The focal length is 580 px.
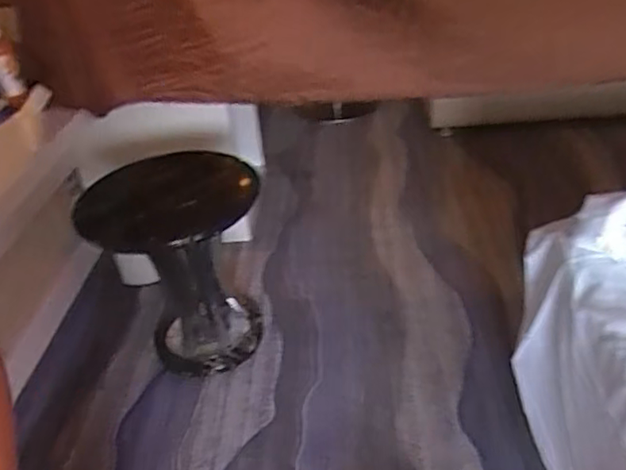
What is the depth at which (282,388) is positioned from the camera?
1.574 m

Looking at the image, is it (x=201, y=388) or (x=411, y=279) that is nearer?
(x=201, y=388)

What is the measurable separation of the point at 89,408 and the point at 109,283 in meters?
0.494

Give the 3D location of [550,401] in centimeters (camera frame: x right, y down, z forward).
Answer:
(50.9, 35.7, 123.5)

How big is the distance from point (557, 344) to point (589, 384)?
144mm

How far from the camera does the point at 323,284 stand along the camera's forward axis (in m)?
1.940

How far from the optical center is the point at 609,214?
3.658 ft

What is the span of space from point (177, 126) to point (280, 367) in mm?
872

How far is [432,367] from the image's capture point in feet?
5.300

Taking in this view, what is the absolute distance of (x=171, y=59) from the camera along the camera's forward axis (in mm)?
1612

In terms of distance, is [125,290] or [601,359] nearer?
[601,359]

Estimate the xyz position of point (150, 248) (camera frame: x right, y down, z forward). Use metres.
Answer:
(-0.369, 0.032, 1.306)

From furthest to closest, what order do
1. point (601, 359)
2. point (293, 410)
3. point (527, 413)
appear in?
1. point (293, 410)
2. point (527, 413)
3. point (601, 359)

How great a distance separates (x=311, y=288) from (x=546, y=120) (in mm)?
1401

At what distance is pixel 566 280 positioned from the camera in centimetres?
118.0

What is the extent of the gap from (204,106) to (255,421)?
35.88 inches

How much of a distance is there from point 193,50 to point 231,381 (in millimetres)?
915

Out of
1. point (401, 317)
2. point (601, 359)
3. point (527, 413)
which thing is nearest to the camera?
point (601, 359)

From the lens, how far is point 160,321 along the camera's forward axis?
182.7 cm

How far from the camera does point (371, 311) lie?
178.3cm

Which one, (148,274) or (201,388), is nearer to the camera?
(201,388)

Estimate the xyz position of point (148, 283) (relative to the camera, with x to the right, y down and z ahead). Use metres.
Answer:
(-0.547, 0.162, 1.914)

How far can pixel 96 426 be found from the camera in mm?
1504
